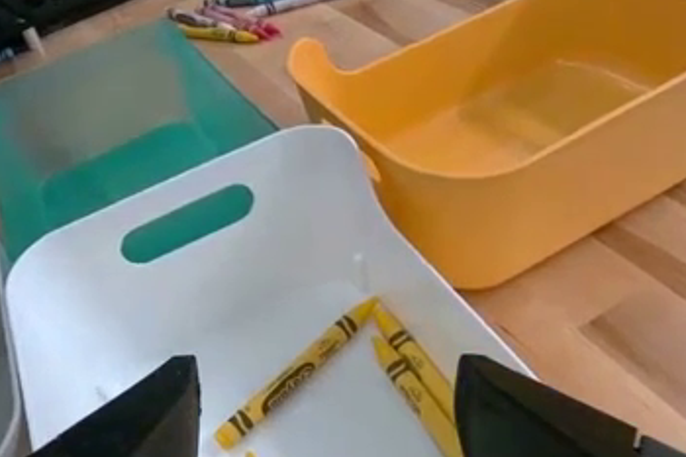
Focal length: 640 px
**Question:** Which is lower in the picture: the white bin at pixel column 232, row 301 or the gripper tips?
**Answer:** The gripper tips are lower in the picture.

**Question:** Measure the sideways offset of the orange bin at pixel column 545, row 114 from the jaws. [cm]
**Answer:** It comes to 14 centimeters to the right.

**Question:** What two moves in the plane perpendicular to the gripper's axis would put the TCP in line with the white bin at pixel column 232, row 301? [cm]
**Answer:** The gripper should go 3 centimeters to the left and 6 centimeters down.

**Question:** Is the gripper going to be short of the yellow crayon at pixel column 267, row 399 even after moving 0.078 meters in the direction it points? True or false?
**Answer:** true

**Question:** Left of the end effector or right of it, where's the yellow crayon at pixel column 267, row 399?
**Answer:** Easy: left.

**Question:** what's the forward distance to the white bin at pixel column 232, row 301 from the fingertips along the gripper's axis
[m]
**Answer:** That'd be 0.17 meters.

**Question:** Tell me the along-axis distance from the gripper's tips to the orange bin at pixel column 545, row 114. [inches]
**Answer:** Roughly 10 inches.

